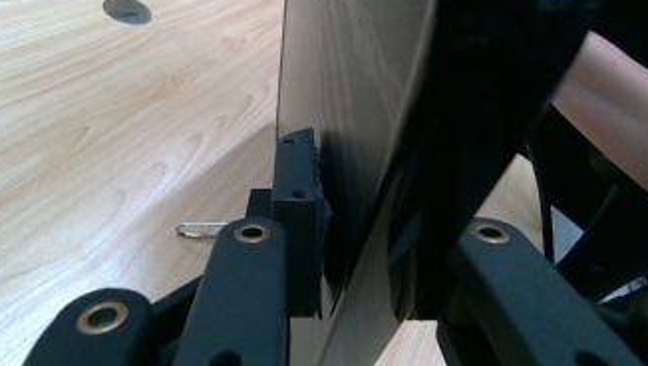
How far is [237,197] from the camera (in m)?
0.353

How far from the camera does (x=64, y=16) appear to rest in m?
0.391

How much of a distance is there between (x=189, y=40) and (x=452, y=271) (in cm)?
44.1

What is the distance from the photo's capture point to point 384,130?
0.200 feet

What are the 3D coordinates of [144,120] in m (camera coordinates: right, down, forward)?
(-0.154, -0.053, 0.358)

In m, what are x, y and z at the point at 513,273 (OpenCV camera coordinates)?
(0.029, 0.014, 0.070)

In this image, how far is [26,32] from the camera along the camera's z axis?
0.359m

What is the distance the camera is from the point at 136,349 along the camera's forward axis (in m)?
0.056

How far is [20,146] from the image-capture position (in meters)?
0.295

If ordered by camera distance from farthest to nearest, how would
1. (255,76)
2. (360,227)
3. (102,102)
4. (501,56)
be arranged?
(255,76) > (102,102) > (360,227) > (501,56)

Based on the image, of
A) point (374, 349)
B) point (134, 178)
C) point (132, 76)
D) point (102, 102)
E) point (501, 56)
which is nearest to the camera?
point (501, 56)

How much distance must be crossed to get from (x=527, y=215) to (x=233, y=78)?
0.375 metres

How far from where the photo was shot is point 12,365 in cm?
22.2

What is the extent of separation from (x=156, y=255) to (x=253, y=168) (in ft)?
0.393

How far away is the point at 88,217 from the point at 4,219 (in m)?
0.048

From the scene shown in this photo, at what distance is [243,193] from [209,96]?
11.6 cm

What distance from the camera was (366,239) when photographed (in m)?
0.070

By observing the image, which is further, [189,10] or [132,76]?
[189,10]

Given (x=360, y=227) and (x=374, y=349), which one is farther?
(x=374, y=349)

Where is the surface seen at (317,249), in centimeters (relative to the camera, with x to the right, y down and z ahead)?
(-0.2, 1.3, 8.7)

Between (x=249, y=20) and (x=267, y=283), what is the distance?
515 millimetres

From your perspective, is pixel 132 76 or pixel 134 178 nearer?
pixel 134 178

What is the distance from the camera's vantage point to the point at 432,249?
69 mm
